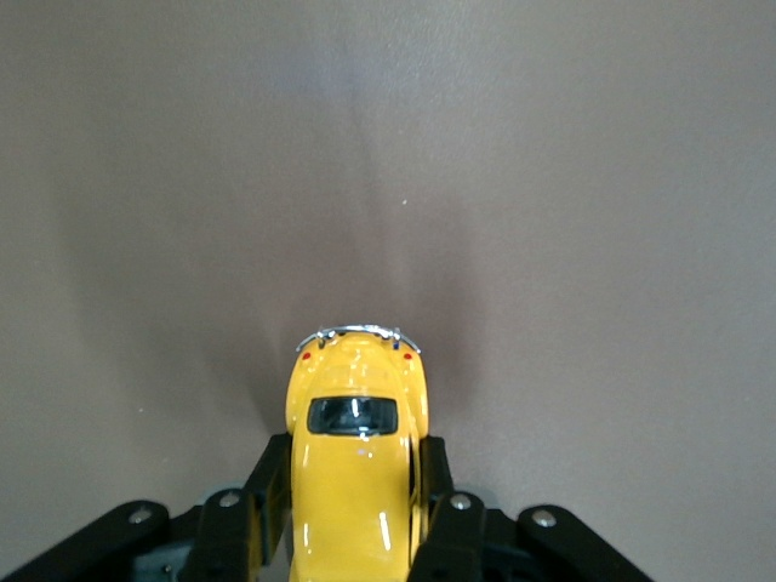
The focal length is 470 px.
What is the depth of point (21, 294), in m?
0.162
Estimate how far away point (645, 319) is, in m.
0.162
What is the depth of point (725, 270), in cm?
16.0
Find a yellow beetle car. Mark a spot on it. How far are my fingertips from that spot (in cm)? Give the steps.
Where the fingertips would meet: at (360, 463), depth ≈ 16.4 cm
Yellow beetle car: at (357, 400), depth ≈ 14.4 cm
Ahead = object depth - fingertip depth = 14.4 - 16.4 = -2.0 cm
Right of the fingertips ≈ 0.0 cm
Down from the fingertips ≈ -2.7 cm
Straight-line distance = √(ahead² + right² + down²) = √((-2.0)² + 0.0² + (-2.7)²) = 3.4 cm
